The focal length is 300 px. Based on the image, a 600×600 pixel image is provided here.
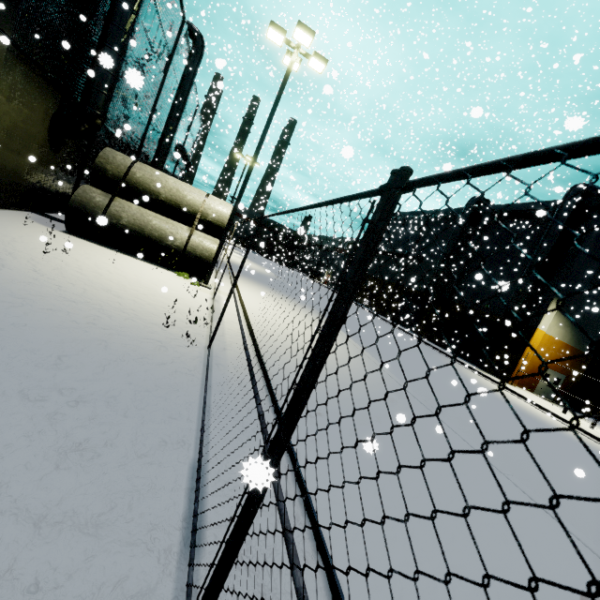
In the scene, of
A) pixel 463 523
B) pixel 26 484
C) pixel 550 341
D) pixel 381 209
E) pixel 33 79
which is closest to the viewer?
pixel 381 209

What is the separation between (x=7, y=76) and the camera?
9.24 metres

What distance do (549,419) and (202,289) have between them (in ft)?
67.4

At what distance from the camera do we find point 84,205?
11320 mm

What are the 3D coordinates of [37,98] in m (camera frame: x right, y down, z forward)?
(-9.47, -7.27, 10.84)

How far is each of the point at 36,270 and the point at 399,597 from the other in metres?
8.56

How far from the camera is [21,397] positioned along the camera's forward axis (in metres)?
3.19

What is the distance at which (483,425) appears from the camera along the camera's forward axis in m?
10.3

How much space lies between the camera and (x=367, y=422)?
19.2 feet

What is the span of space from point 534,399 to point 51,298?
90.2 ft

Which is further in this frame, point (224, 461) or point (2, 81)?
point (2, 81)

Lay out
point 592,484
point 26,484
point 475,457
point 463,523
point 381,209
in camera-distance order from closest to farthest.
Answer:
point 381,209 < point 26,484 < point 463,523 < point 475,457 < point 592,484

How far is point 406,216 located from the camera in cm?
4522

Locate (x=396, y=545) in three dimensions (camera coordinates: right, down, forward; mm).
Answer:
(1015, 2589, 3168)

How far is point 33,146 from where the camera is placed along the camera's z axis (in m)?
11.5

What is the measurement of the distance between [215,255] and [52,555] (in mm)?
11097

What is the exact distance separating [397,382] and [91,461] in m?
8.73

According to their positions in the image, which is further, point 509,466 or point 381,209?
point 509,466

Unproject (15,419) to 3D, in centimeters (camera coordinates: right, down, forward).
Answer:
(-277, 116, 292)

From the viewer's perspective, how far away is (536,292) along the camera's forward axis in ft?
82.2

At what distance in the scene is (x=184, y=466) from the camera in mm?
3213

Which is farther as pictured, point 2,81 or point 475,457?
point 2,81

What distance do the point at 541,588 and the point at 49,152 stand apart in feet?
61.5
